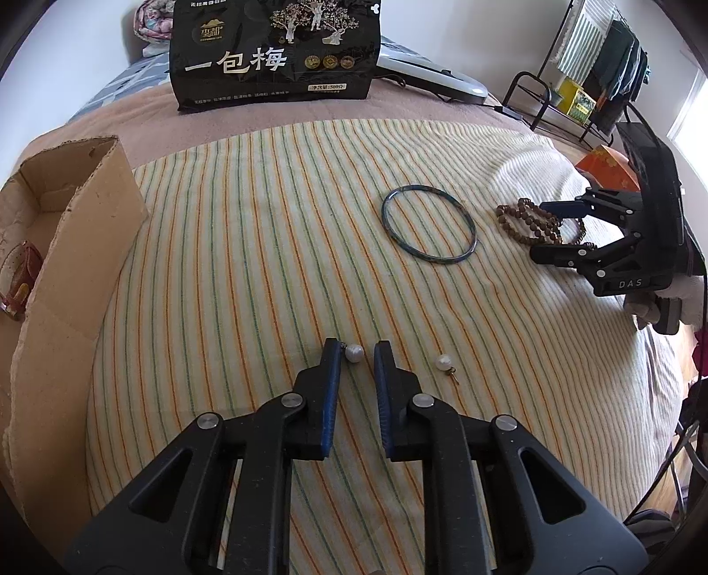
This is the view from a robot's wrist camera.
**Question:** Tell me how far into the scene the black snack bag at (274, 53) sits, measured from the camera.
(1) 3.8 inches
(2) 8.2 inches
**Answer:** (2)

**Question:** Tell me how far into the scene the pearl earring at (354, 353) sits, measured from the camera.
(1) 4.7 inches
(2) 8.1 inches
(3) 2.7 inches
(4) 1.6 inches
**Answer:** (1)

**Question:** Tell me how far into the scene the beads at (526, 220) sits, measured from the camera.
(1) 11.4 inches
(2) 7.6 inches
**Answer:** (2)

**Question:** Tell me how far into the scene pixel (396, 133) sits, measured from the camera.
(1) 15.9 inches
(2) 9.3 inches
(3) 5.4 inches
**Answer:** (2)

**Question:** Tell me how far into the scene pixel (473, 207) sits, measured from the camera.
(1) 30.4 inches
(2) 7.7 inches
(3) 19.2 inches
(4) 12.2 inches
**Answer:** (2)

